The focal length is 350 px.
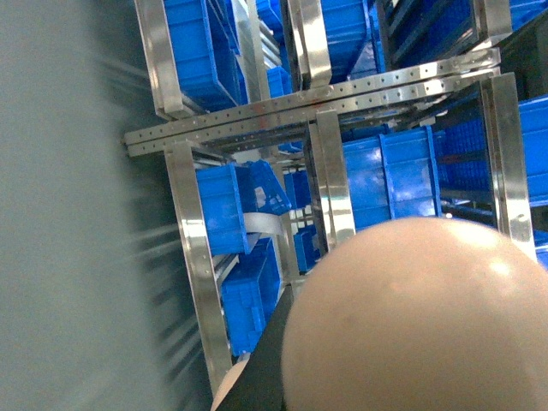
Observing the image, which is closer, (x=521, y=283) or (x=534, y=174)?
(x=521, y=283)

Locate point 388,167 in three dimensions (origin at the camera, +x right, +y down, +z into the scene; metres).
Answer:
(0.368, -0.165, 1.189)

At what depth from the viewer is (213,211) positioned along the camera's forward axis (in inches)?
51.26

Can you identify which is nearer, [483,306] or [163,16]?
[483,306]

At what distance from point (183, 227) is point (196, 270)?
0.565ft

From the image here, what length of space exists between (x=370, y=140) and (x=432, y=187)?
0.853 feet

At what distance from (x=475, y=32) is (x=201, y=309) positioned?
134.6 centimetres

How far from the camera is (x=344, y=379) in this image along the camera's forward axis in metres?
0.063

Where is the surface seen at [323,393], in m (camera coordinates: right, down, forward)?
(0.008, 0.034, 0.065)

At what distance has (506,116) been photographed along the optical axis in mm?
1070

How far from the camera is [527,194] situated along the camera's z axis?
1074mm

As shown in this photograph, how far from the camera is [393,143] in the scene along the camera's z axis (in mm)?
1180

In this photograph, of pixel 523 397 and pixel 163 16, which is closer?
pixel 523 397

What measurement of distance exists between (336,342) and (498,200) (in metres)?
1.241

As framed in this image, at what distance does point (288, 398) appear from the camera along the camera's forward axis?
0.069 meters

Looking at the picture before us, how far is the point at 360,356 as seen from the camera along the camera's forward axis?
0.206 feet

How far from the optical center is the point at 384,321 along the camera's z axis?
0.207 feet
